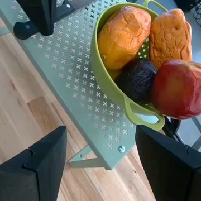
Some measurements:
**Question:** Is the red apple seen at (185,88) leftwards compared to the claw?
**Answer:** No

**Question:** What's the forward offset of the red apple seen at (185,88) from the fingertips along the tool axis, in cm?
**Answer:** About 6.3 centimetres

